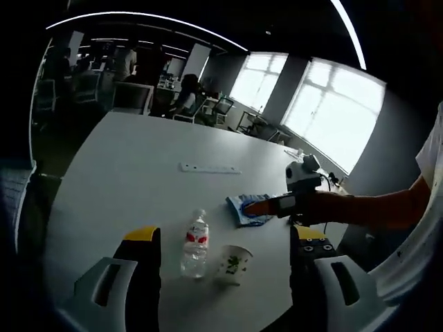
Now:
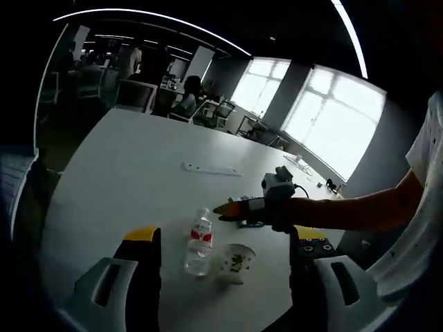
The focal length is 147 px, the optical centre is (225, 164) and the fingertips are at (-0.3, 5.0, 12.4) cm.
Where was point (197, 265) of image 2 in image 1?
[194, 267]
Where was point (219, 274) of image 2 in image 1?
[216, 276]
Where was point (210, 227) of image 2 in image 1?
[206, 229]
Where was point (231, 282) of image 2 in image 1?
[228, 284]
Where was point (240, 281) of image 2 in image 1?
[237, 283]
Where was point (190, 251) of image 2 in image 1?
[186, 254]
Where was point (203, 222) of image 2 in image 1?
[199, 224]
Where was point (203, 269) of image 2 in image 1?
[200, 271]
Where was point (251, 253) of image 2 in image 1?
[248, 254]
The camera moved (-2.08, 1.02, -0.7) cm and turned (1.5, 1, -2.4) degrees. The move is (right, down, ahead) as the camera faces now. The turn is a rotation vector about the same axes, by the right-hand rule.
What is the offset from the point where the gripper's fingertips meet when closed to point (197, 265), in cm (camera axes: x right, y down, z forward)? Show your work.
Match in image 1: (194, 267)
Lens distortion: too large to triangulate
Estimated depth ≈ 23.9 cm
Right of the camera ≈ -5.6 cm
Down from the camera ≈ 20.1 cm
From the fingertips = (right, down, depth) − fingertips = (-5.6, 20.1, 23.9) − (-0.3, 5.0, 12.4) = (-5.3, 15.1, 11.5) cm
Between the fingers? no
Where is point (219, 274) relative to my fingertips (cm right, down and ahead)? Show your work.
Match in image 1: (216, 276)
Lens distortion: too large to triangulate
Estimated depth ≈ 24.1 cm
Right of the camera ≈ -1.2 cm
Down from the camera ≈ 22.7 cm
From the fingertips = (right, down, depth) − fingertips = (-1.2, 22.7, 24.1) − (-0.3, 5.0, 12.4) = (-0.9, 17.7, 11.7) cm
Between the fingers? no
